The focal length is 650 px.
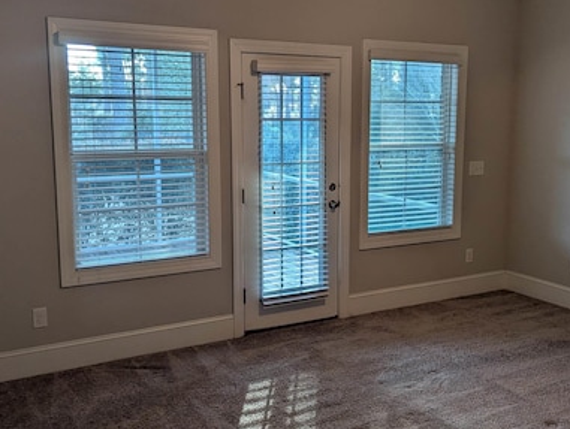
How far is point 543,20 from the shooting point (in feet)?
17.3

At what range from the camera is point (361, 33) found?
4819 mm

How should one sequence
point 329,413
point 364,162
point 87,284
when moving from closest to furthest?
point 329,413, point 87,284, point 364,162

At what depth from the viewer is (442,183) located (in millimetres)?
5371

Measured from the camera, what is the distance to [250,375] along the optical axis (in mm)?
4000

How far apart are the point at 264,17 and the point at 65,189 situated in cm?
173

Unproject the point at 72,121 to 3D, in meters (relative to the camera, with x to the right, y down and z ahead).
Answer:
(-1.25, -0.55, 3.96)

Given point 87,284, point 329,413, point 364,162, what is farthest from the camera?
point 364,162

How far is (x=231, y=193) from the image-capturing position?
4.48 metres

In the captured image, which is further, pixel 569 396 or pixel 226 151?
pixel 226 151

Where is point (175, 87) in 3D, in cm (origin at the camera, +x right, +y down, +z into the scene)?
(-69, -81, 421)

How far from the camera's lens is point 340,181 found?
16.1 ft

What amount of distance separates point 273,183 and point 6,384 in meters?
2.07

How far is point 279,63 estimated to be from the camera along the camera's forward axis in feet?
14.7

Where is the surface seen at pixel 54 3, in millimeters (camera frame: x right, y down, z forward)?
(-1318, -1214, 3858)

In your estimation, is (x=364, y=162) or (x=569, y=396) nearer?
(x=569, y=396)

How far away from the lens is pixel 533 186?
5.49 m

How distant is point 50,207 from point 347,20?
244cm

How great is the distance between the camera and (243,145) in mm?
4454

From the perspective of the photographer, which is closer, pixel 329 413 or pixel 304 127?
pixel 329 413

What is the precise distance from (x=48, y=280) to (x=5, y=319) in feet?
1.05

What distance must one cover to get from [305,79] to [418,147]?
45.1 inches

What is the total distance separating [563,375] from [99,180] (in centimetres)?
310
